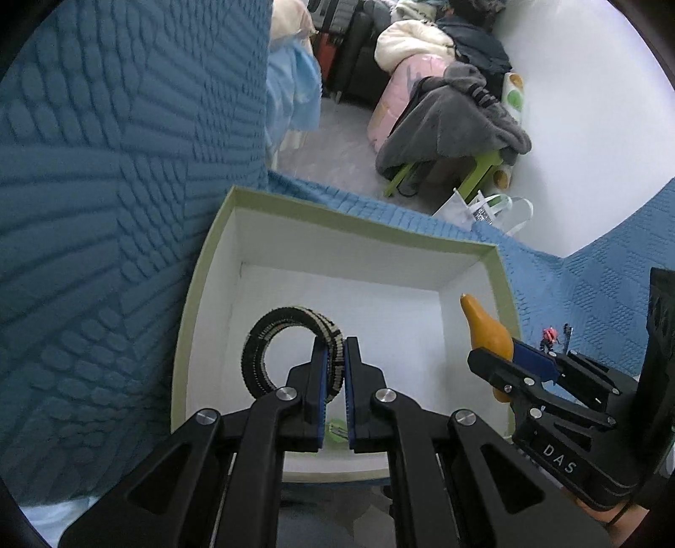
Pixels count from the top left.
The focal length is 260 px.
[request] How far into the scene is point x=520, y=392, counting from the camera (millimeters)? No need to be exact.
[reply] approximately 100 mm
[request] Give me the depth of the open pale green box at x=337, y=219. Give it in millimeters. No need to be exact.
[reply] approximately 189 mm
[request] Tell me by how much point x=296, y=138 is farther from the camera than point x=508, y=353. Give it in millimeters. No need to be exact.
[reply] approximately 635 mm
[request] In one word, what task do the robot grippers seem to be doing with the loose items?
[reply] Packing
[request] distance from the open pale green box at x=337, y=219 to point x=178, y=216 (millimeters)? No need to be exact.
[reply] approximately 111 mm
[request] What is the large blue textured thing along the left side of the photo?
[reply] A quilted fabric cover
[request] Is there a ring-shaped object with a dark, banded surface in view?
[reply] Yes, there is a dark, banded ring in view.
